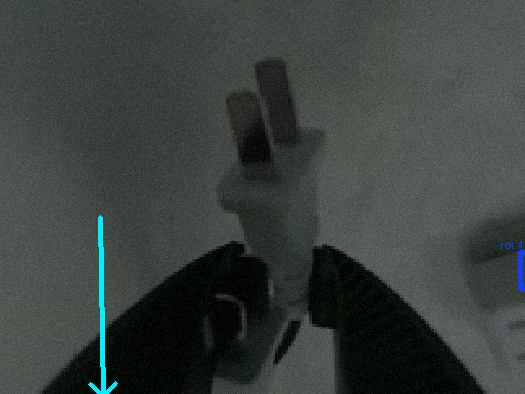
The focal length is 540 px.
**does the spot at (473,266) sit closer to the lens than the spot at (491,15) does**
No.

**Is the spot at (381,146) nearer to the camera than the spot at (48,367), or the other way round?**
The spot at (381,146).

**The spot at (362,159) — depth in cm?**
17.5cm.

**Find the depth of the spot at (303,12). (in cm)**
15.5cm.

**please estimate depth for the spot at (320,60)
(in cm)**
16.2cm.

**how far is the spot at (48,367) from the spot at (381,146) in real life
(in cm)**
15.9cm.

